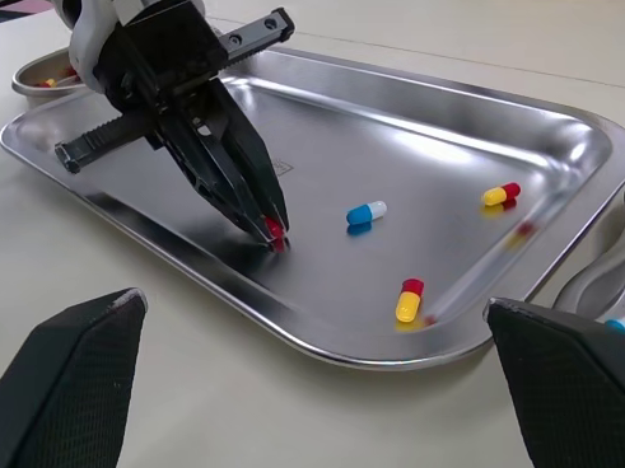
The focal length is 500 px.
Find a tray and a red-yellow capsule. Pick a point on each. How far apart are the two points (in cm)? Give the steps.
Tray: pixel (357, 134), depth ≈ 30.8 cm
Red-yellow capsule: pixel (495, 196), depth ≈ 22.9 cm
Difference across the image ≈ 7.3 cm
Depth difference = 30.8 - 22.9 = 7.9 cm
Distance = √(difference across the image² + depth difference²) = √(7.3² + 7.9²) = 10.8 cm
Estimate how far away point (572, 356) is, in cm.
7.4
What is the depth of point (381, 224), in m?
0.23
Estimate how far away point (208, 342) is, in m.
0.19
